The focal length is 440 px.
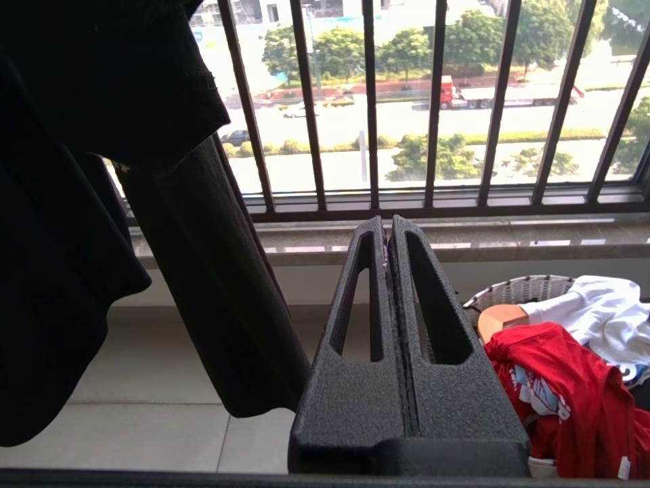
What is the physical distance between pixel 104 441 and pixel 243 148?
0.765 meters

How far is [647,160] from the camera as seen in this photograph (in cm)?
97.5

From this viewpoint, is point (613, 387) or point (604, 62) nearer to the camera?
point (613, 387)

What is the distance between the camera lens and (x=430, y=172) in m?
0.970

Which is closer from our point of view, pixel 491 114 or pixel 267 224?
pixel 491 114

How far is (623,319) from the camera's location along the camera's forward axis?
0.710m

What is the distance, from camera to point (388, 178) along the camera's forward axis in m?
1.042

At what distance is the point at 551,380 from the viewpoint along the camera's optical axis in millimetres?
588

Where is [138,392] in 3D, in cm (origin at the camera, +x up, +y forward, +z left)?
(-37.9, 113.5, 47.5)

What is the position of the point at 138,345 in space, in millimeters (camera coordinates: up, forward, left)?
(-281, 1235, 516)

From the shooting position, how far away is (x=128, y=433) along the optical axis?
41.76 inches

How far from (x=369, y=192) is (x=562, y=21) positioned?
0.515m

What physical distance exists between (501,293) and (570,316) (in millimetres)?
127

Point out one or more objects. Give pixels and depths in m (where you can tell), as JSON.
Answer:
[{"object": "basket", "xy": [523, 289], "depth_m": 0.843}, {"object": "wooden hanger", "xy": [498, 316]}, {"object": "white shirt", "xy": [611, 315], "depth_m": 0.727}, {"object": "black T-shirt", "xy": [49, 202]}]

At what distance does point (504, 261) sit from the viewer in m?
1.006

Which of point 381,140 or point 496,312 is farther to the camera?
point 381,140

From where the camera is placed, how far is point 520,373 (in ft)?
2.066

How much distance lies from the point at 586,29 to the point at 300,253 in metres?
0.720
